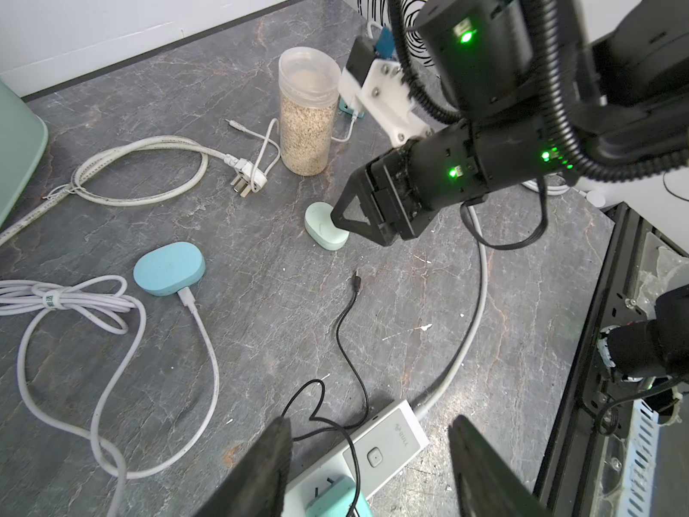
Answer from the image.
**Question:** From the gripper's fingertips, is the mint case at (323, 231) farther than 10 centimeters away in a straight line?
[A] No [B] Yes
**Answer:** [B] Yes

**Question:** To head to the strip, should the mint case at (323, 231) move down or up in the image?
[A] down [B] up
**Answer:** [A] down

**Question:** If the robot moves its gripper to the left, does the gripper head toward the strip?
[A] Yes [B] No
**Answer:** [B] No

